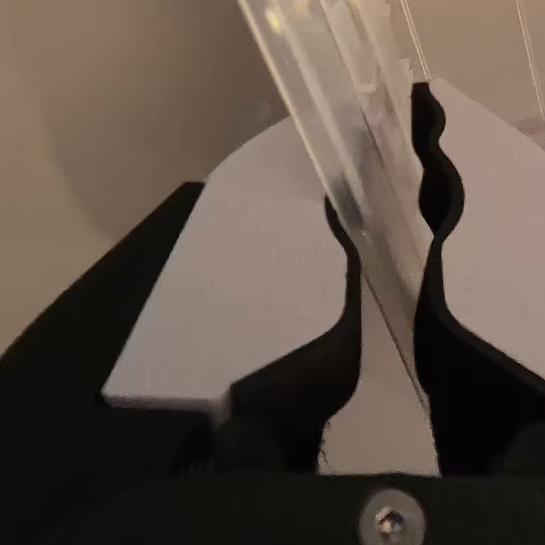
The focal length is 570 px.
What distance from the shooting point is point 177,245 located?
0.089 meters

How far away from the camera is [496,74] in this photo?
0.555ft

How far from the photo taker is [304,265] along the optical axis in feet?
0.272

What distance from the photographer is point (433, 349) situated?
7.7 centimetres

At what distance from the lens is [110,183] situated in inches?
8.56

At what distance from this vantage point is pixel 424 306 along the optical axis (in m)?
0.080

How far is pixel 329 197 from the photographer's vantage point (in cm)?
9.4

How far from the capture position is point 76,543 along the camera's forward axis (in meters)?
0.060
